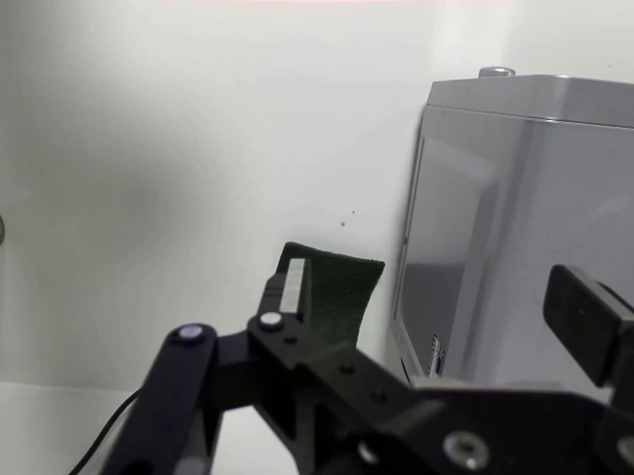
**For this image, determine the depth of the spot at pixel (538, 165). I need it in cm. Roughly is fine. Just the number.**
25

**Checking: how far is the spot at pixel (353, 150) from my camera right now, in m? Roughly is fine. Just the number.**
0.50

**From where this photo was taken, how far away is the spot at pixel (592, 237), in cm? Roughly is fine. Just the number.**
26

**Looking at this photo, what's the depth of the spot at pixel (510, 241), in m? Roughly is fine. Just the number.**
0.27

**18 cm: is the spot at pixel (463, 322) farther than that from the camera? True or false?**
true

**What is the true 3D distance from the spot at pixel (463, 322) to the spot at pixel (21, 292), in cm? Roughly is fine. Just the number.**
50

